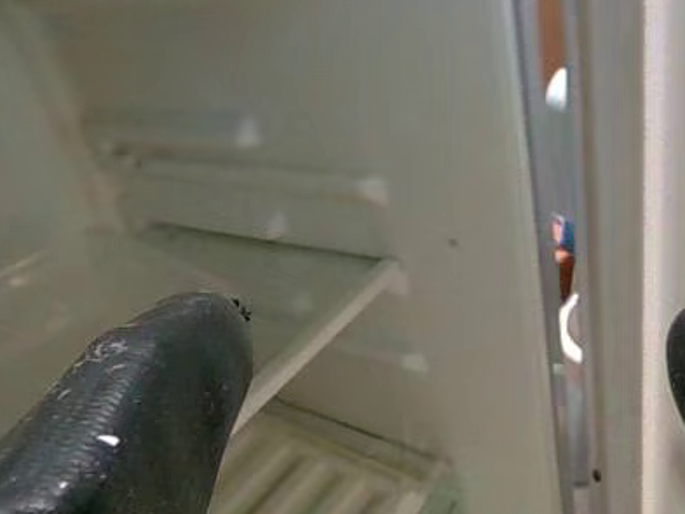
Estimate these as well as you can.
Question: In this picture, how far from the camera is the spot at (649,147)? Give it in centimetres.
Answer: 26 cm.

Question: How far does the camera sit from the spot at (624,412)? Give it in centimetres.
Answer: 36 cm.

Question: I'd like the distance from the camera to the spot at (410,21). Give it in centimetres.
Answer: 32 cm.

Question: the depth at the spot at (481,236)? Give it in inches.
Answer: 14 in.

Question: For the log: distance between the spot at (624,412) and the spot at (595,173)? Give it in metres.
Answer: 0.14 m.

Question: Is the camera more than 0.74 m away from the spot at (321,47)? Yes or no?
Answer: No.

